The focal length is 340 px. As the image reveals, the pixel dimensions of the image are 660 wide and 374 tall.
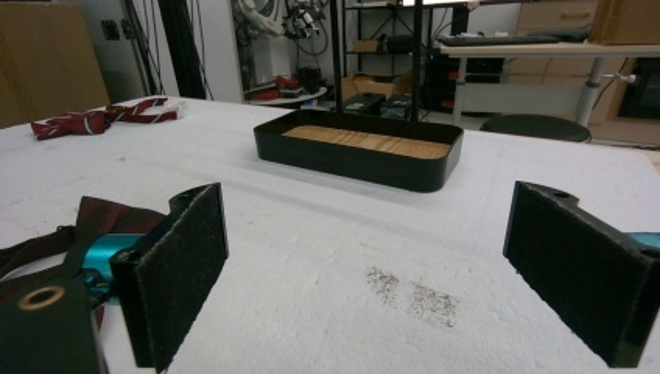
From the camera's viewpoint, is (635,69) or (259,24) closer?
(635,69)

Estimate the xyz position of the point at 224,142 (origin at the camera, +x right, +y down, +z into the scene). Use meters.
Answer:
(-0.126, -0.053, 0.408)

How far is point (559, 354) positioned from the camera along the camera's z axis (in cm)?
14.2

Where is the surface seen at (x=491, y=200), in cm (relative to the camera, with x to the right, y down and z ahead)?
(12.4, 1.1, 26.0)

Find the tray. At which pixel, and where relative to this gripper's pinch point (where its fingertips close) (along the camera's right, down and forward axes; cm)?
[358, 159], offset (1.6, -2.9, 17.9)

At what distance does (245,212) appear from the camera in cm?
25.9

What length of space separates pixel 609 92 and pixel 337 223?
7.779 feet

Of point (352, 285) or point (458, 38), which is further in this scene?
point (458, 38)

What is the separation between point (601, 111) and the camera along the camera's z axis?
6.429 ft

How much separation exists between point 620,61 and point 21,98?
294.3 centimetres

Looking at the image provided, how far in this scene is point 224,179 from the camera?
1.031 feet

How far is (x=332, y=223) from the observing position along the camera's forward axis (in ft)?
0.790

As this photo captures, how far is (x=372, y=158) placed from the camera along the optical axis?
0.284m

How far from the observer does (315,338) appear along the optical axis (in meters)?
0.156

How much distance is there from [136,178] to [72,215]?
2.73 inches

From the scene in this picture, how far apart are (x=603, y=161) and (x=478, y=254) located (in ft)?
0.689

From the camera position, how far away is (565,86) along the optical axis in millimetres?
1582

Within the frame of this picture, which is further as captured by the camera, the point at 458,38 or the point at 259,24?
the point at 259,24

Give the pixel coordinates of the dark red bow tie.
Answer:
[100,214]
